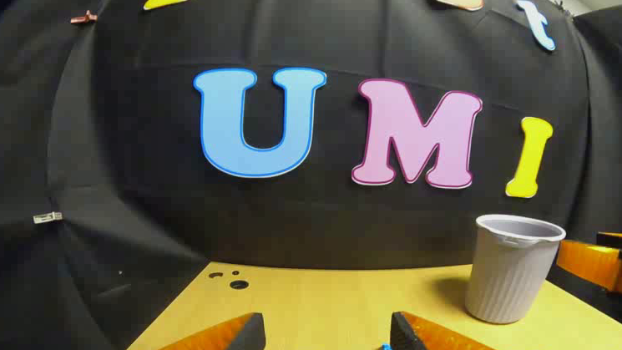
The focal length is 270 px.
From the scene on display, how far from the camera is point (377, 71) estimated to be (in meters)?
0.603

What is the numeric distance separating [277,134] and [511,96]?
26.86 inches

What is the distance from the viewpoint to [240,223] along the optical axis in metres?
0.680

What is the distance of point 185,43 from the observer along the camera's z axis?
574 millimetres

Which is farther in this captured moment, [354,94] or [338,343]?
[354,94]

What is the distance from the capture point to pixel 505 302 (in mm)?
387

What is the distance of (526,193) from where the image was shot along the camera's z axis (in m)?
0.634

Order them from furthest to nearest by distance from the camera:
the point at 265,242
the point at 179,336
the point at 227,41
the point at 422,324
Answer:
the point at 265,242 → the point at 227,41 → the point at 179,336 → the point at 422,324

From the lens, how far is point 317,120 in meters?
0.630

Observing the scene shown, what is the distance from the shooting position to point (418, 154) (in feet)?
2.084

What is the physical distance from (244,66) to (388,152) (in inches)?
16.96

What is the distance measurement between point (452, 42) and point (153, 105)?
0.830m

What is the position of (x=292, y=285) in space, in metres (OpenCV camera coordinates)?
(-0.051, 0.327, 0.645)

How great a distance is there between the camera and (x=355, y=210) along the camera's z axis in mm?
674

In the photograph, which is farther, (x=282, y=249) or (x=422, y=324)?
(x=282, y=249)

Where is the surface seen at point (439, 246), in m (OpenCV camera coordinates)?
(0.373, 0.229, 0.684)

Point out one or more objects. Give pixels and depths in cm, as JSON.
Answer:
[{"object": "counter", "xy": [333, 307], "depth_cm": 54.2}]

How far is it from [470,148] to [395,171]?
0.230 m
